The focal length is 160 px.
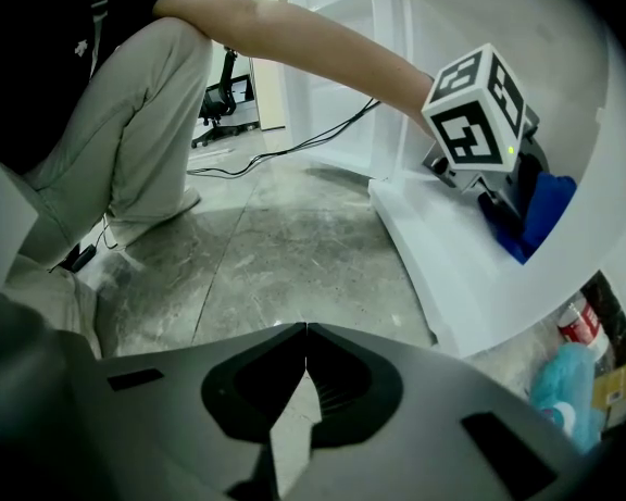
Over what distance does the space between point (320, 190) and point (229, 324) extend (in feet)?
1.085

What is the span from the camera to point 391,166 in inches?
10.29

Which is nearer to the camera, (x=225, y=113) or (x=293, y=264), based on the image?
(x=293, y=264)

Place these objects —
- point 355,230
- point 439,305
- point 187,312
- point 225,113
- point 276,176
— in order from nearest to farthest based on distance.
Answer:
1. point 439,305
2. point 187,312
3. point 355,230
4. point 276,176
5. point 225,113

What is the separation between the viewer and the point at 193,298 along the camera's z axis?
190 mm

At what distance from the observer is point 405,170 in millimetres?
242

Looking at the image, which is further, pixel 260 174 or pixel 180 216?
pixel 260 174

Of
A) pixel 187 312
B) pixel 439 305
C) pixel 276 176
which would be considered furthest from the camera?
pixel 276 176

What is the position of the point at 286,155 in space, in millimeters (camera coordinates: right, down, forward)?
(-111, -408, 639)

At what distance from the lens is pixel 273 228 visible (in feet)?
0.935

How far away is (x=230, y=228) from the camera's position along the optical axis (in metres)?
0.292

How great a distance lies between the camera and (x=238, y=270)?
0.732 feet

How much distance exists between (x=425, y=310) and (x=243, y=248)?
258 millimetres

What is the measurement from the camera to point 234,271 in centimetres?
22.2

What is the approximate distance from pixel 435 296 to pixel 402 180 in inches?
8.02

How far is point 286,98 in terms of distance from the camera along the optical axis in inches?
13.26

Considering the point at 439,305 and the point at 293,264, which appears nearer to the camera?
the point at 439,305

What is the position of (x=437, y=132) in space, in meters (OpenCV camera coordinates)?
(0.115, -0.106, 0.109)

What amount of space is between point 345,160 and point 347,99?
14.3cm

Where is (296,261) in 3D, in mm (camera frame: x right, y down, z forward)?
(-24, 16, 232)

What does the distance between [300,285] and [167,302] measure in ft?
0.643

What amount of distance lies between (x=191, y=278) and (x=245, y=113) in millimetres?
3840

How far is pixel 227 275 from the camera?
0.216m
